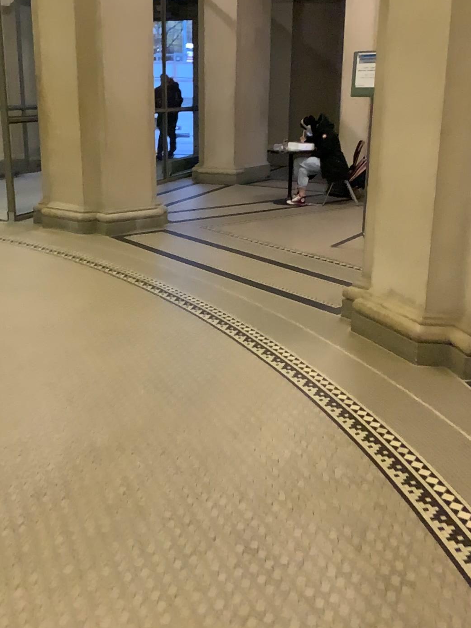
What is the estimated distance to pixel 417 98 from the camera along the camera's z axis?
3934mm

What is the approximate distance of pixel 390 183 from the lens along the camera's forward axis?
432 cm

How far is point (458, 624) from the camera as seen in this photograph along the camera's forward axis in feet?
7.11

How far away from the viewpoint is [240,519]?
8.64 ft

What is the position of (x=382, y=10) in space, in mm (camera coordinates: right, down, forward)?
(887, -1824, 4250)

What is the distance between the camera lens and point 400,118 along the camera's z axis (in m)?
4.15

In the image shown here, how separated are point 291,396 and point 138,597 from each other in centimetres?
160

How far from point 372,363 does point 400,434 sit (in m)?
0.85

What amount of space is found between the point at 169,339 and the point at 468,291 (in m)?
1.74

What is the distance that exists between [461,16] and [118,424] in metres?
2.64

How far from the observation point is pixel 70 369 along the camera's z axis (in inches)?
154

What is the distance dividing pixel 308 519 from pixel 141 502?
62 cm

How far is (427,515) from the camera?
267cm

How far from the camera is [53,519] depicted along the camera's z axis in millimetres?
2607

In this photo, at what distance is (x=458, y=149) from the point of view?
12.4 ft

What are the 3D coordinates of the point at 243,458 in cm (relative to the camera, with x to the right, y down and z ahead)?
(3, 60, 307)

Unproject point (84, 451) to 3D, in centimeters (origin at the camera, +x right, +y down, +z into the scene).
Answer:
(-65, 58, 309)
